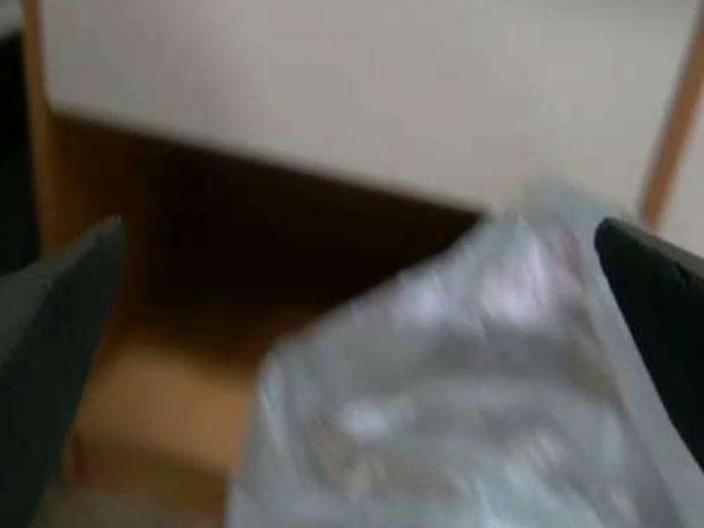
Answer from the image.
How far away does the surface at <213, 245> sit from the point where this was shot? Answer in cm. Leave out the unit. 68.5
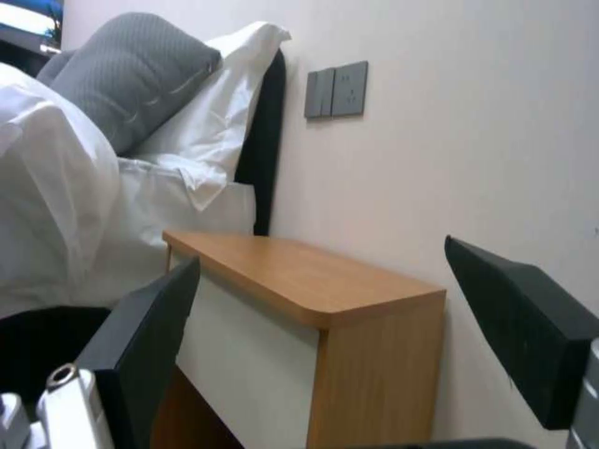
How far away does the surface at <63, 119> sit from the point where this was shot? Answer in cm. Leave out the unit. 39.2
